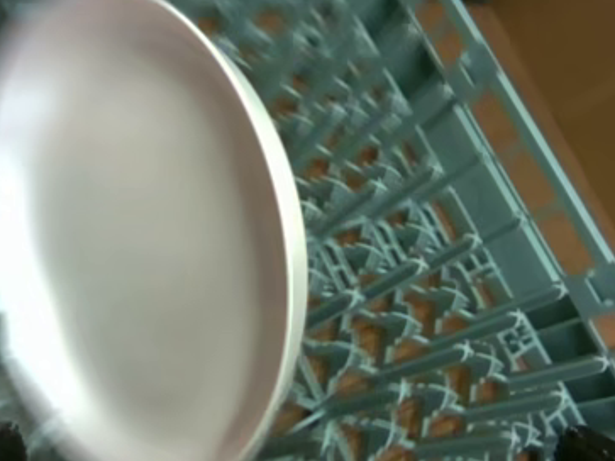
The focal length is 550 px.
Between the point at (14, 380) and the point at (493, 95), the one closer to the camera is the point at (14, 380).
The nearer to the camera, of the point at (336, 17) and the point at (376, 294), is the point at (376, 294).
The distance between the lens and the point at (193, 68) is 16.7 centimeters.
The scene depth at the point at (565, 131) is 62.2 centimeters.
